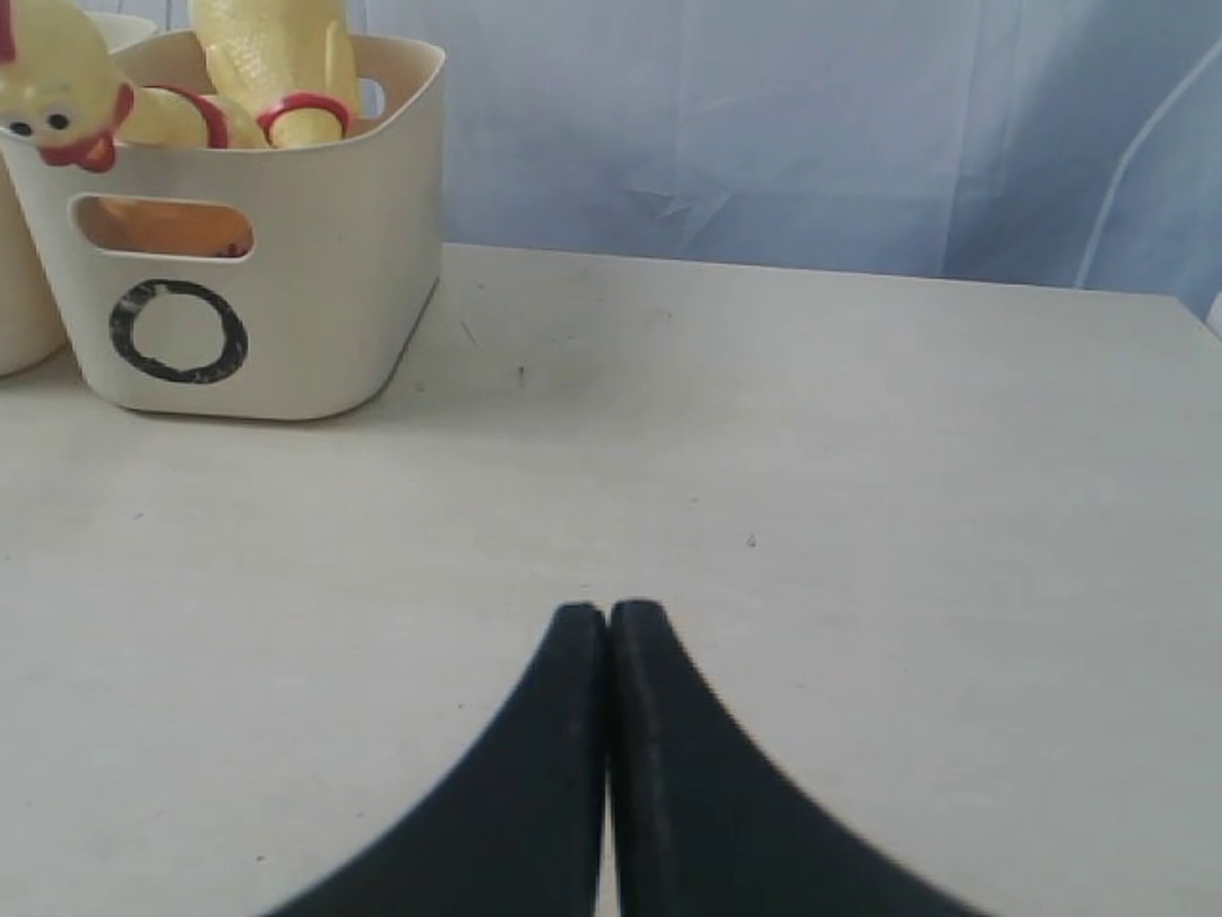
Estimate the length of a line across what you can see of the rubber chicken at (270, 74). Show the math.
Real size ≈ 8.0 cm
Endpoints: (209, 74), (356, 74)
Size in the image = 356 - 209 = 147 px
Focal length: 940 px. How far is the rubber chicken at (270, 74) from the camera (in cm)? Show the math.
Distance from the camera = focal length × real size / size in the image = 940 × 8.0 / 147 = 51.2 cm
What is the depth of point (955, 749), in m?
0.333
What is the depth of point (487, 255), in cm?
67.0
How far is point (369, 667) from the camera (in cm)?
34.9
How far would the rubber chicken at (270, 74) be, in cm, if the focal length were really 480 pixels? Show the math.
Distance from the camera = focal length × real size / size in the image = 480 × 8.0 / 147 = 26.1 cm
